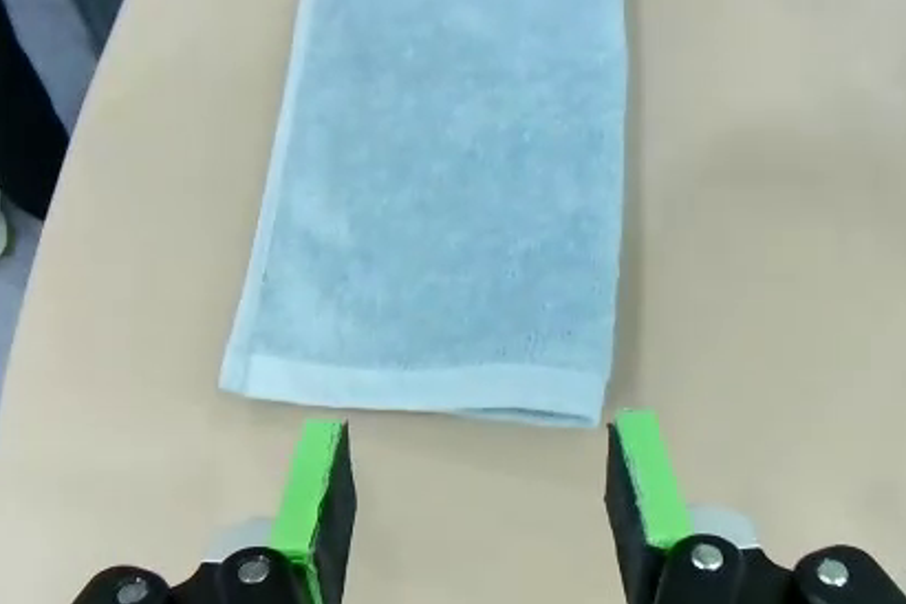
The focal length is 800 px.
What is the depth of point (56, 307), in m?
0.360
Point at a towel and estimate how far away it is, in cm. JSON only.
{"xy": [435, 263], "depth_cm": 36.0}
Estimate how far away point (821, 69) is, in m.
0.399
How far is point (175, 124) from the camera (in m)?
0.399
